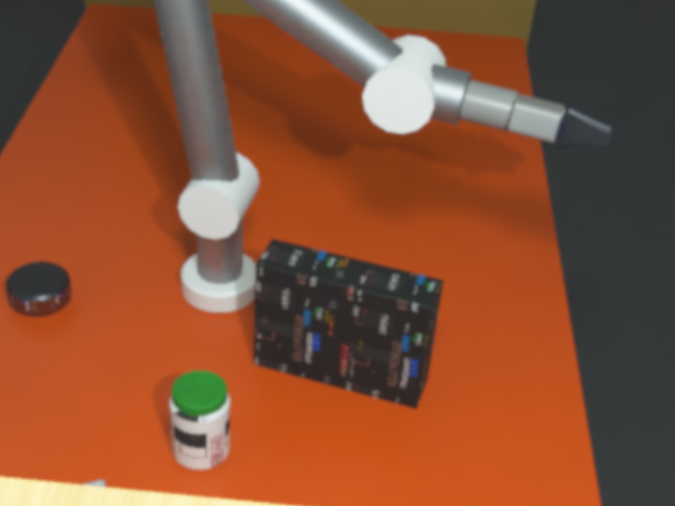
**Question:** From this vantage point, how far off is the box at (345, 322)?
Options: 2.40m | 1.28m
**Answer:** 1.28m

**Question:** Please report the distance between the lens and the surface at (524, 158).
Options: 0.76m | 1.82m | 1.18m
**Answer:** 1.82m

**Question:** Which sits closer to the camera, the jar at (199, 419) or the can at (38, 289), in this frame?
Options: the can | the jar
**Answer:** the jar

**Question:** Which of the two, the surface at (217, 248) or the surface at (117, 102), is further from the camera?
Options: the surface at (117, 102) | the surface at (217, 248)
**Answer:** the surface at (117, 102)

**Question:** In three-dimensional space, how far apart are the surface at (348, 370) and the box at (345, 322)?
Options: 0.08m | 0.16m
**Answer:** 0.08m

**Question:** How far apart are the jar at (199, 419) and the can at (38, 289) in real space, point to point?
Options: 0.23m | 0.37m
**Answer:** 0.37m

**Question:** The surface at (424, 181): how much farther than the surface at (50, 280)?
Options: 0.32m | 0.51m
**Answer:** 0.32m

